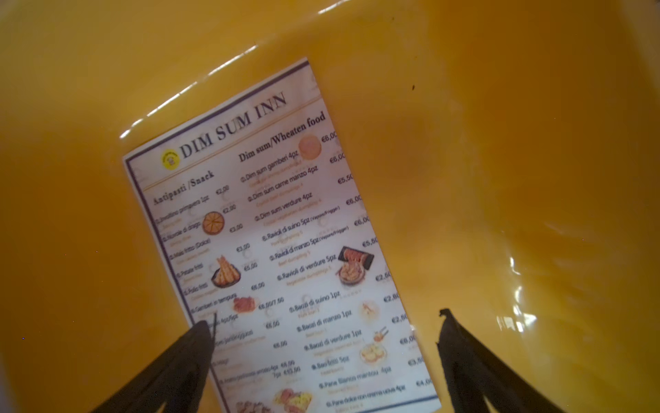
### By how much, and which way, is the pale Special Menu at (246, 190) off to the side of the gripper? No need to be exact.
That's 5 cm left.

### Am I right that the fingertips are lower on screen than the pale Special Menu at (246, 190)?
Yes.

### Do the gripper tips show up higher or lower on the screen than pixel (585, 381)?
The gripper tips are higher in the shot.

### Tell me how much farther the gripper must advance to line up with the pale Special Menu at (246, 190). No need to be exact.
Around 7 cm forward.

